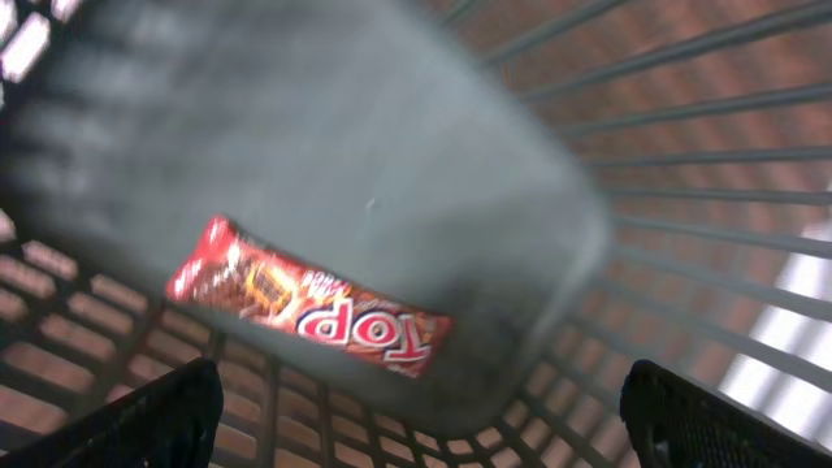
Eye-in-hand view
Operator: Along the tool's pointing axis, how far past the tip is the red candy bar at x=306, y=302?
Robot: 14.8 centimetres
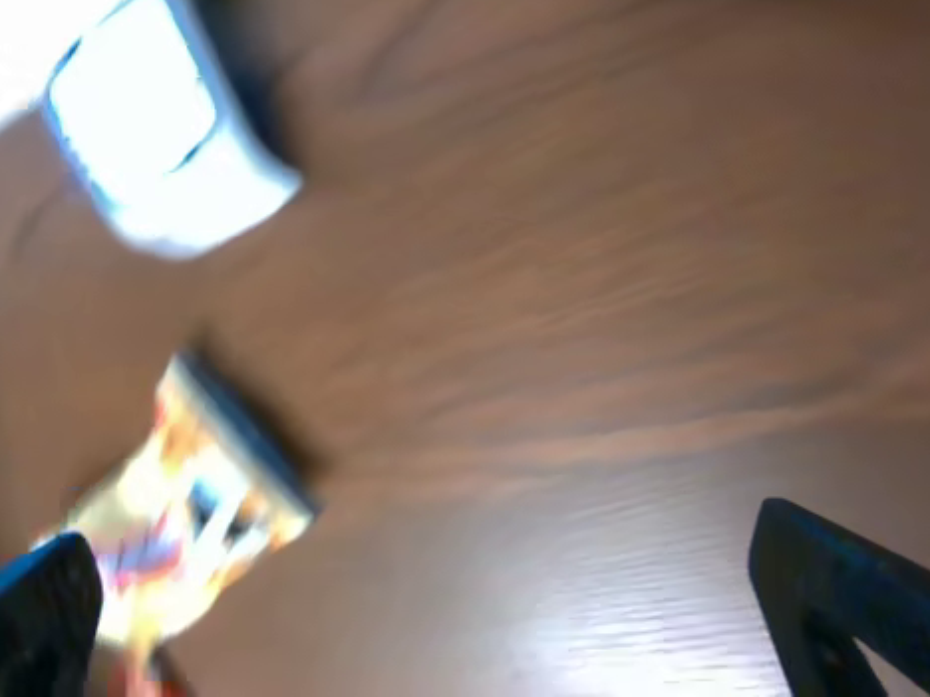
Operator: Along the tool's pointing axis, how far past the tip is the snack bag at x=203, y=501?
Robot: 22.4 centimetres
